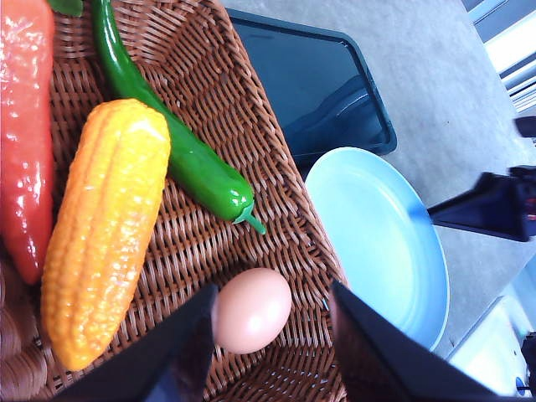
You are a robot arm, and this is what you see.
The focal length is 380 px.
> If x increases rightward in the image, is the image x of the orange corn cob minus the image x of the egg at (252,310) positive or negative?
negative
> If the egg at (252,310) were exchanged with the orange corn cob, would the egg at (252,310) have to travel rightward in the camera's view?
no
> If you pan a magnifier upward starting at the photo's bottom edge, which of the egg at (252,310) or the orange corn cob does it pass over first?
the egg
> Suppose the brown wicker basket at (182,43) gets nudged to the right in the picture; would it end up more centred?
yes
